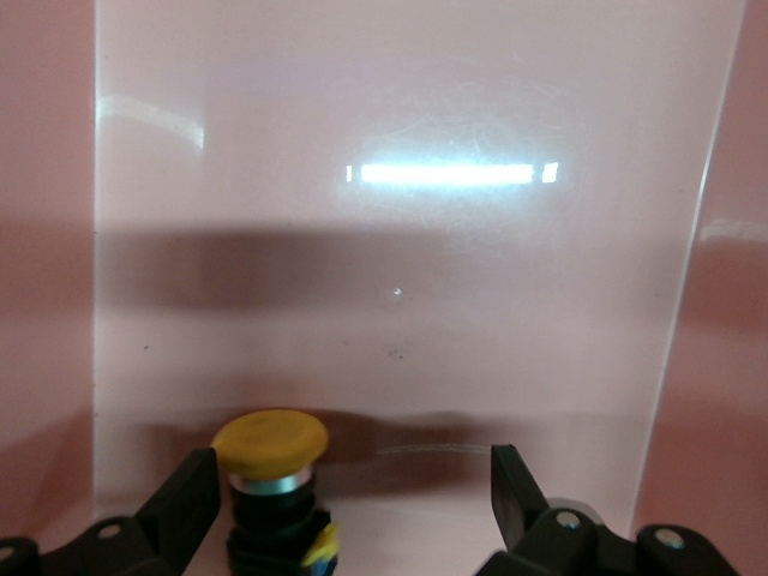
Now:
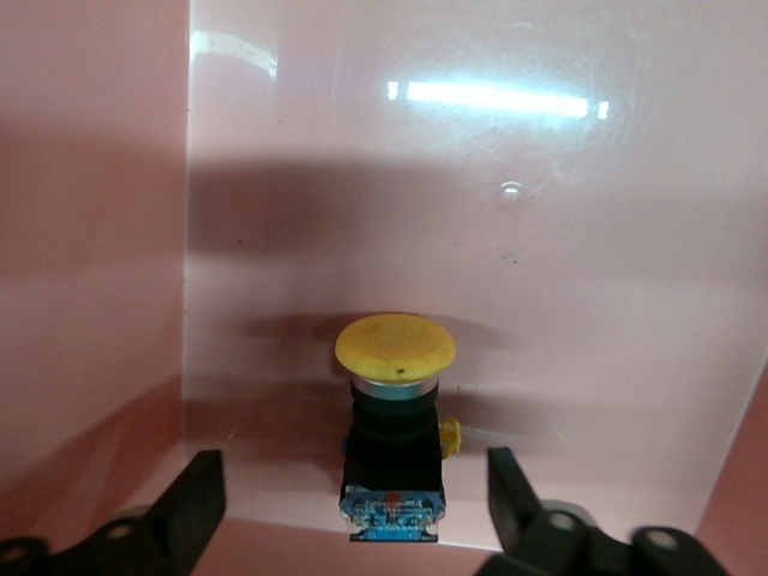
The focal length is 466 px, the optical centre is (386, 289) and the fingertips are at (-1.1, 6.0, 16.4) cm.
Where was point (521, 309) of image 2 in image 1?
[406, 399]
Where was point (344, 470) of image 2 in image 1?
[230, 572]
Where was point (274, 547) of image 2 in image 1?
out of view
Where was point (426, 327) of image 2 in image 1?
[302, 419]
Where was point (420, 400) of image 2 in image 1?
[295, 492]
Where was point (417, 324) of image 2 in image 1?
[295, 417]
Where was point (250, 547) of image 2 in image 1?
out of view
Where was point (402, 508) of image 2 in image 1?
out of view
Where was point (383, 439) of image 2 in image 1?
[262, 539]
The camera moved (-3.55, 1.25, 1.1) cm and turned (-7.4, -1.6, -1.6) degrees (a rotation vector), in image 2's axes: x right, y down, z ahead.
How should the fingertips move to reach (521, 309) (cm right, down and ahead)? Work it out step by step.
In image 1: (406, 399)
Lens distortion: small
Corrected for the turn = (406, 399) rotated by (7.4, 1.6, 1.6) degrees = (416, 338)
Shift in x = 416 - 521 = -105 px
Pixels from centre = 416 - 386 = 30 px
Depth = (focal length · move right - pixels from centre · move ahead) / shift = (466 · (-3.55) - 30 · 1.1) / (-105) = (-1654.3 - 33) / (-105) = -1687.3 / (-105) = 16.1 cm
Right of the camera = (x - centre x) · depth / focal length = (521 - 386) · 16.1 / 466 = 4.7 cm
Down from the camera = (y - centre y) · depth / focal length = (309 - 289) · 16.1 / 466 = 0.7 cm
Offset = (right, down, depth) - fingertips = (4.7, 0.7, 16.1) - (-1.1, 6.0, 16.4) = (5.8, -5.3, -0.3) cm
Between the fingers? no
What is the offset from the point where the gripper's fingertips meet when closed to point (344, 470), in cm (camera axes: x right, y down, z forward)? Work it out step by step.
In image 1: (230, 572)
Lens distortion: small
Corrected for the turn = (230, 572) rotated by (7.4, 1.6, 1.6) degrees = (247, 489)
Shift in x = 247 - 344 = -97 px
Pixels from centre = 247 - 386 = -139 px
Depth = (focal length · move right - pixels from centre · move ahead) / shift = (466 · (-3.55) - (-139) · 1.1) / (-97) = (-1654.3 - (-152.9)) / (-97) = -1501.4 / (-97) = 15.5 cm
Right of the camera = (x - centre x) · depth / focal length = (344 - 386) · 15.5 / 466 = -1.4 cm
Down from the camera = (y - centre y) · depth / focal length = (470 - 289) · 15.5 / 466 = 6.0 cm
Offset = (right, down, depth) - fingertips = (-1.4, 6.0, 15.5) - (-1.1, 6.0, 16.4) = (-0.3, 0.0, -0.9) cm
Between the fingers? yes
